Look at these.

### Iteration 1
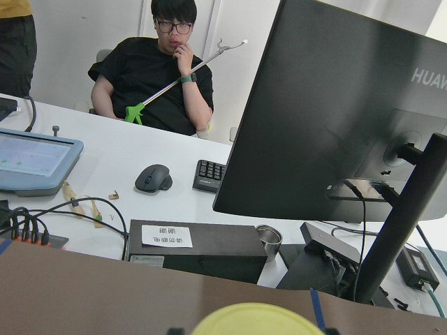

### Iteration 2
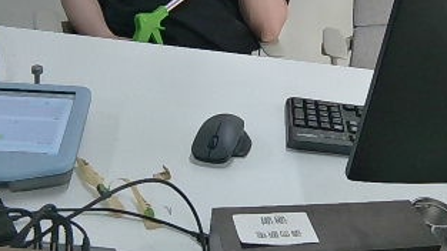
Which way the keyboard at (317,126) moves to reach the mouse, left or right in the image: left.
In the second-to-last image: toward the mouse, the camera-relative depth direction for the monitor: farther
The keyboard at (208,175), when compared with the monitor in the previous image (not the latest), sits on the left.
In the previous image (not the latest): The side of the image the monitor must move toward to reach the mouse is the left.
